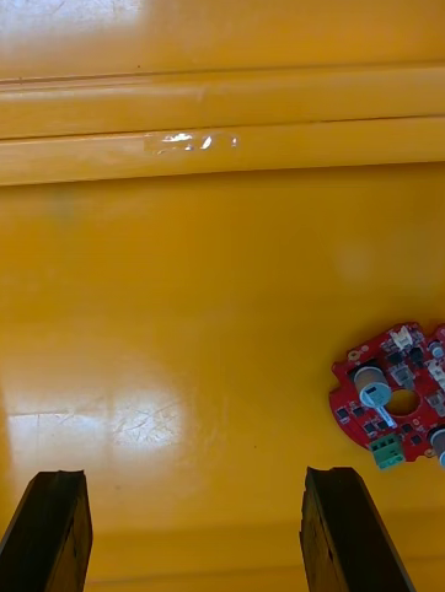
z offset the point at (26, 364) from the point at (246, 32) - 5.5 cm
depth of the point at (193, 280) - 24.6 cm
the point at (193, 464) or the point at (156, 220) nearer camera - the point at (156, 220)
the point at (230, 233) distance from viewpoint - 23.7 cm
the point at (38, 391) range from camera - 26.5 cm
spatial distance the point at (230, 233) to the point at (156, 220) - 3.7 cm
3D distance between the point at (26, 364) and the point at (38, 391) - 1.8 cm
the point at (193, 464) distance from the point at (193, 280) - 11.6 cm
